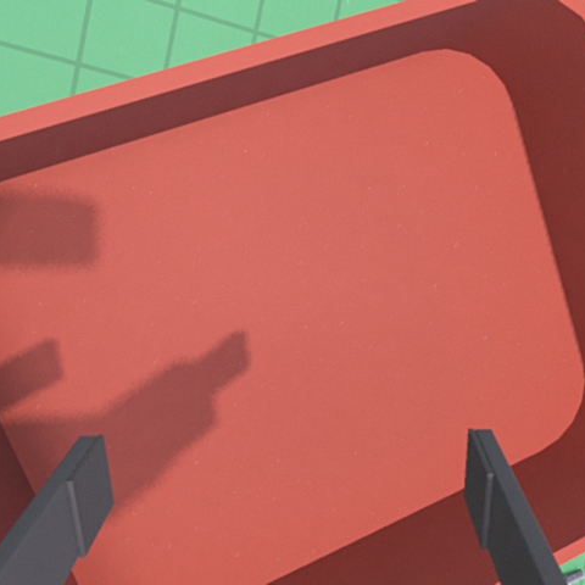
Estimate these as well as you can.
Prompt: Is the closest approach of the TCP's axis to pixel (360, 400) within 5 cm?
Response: no

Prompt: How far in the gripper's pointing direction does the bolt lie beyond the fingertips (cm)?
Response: 17.4

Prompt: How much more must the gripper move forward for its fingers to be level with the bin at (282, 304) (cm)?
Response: 17.4

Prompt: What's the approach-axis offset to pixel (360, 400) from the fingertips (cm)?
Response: 17.2

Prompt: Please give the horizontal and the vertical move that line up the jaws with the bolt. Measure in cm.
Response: 15.6 right, 20.2 down

